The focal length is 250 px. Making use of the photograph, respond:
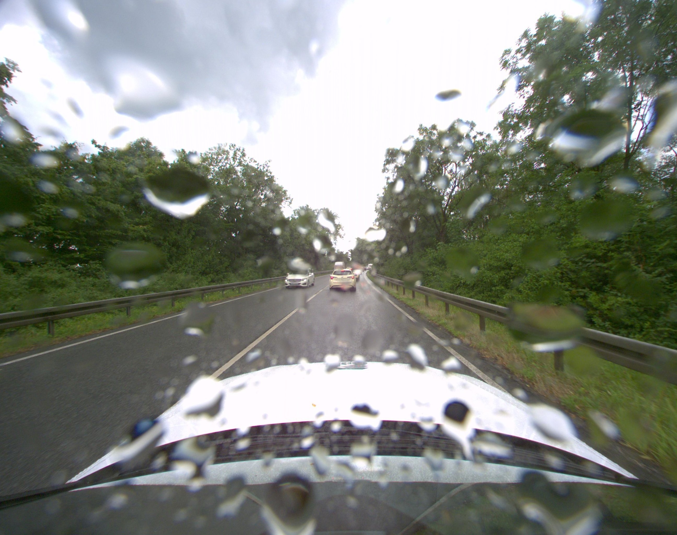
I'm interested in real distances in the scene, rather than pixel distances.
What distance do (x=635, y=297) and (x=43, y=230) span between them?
16.0 m

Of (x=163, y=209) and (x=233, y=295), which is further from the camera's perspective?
(x=163, y=209)

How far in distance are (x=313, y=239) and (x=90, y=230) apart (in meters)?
41.5

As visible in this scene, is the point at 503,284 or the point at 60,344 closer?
the point at 60,344

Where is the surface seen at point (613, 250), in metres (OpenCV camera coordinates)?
(6.66, -0.37, 6.23)

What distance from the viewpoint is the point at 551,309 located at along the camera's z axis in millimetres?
6357

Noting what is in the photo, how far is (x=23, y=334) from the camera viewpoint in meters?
6.29

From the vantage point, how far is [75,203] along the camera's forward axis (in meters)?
10.2

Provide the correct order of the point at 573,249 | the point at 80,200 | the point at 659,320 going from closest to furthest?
the point at 659,320 → the point at 573,249 → the point at 80,200

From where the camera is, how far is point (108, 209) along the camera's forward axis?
11.0 m

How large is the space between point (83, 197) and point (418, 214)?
1713 centimetres

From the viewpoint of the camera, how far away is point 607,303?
5.18 metres

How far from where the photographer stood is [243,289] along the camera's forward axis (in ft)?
60.5

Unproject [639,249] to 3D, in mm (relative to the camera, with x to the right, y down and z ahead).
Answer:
(6577, -364, 5618)

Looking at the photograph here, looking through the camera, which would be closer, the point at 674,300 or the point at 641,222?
the point at 674,300

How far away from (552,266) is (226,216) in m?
21.6

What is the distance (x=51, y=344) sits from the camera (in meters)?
5.33

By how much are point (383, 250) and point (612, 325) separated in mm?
38751

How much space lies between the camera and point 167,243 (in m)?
14.4

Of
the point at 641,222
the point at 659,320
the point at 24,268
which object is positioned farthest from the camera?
the point at 24,268

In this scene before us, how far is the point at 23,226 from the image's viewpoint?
7703 millimetres

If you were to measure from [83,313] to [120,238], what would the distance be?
24.8 feet

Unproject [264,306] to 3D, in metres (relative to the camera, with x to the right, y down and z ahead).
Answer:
(-3.17, 1.62, 10.17)
